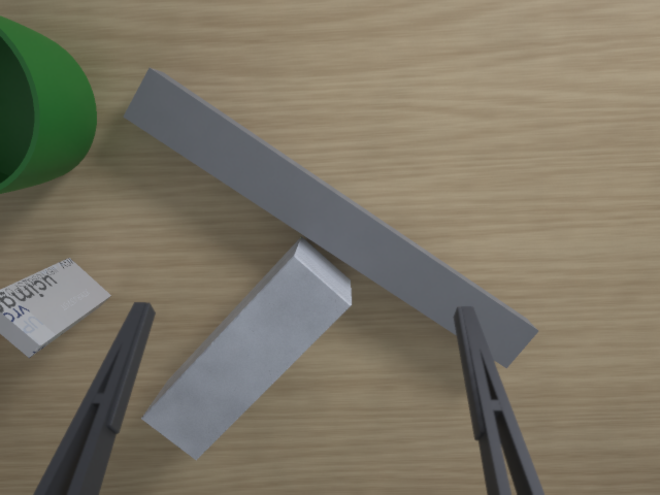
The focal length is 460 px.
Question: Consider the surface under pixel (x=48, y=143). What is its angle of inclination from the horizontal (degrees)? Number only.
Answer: 90

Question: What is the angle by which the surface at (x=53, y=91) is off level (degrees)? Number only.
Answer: 89

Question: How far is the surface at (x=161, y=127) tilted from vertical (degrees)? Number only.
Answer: 90

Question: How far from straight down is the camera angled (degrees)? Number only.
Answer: 14

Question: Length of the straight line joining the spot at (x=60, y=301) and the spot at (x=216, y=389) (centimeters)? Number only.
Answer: 11

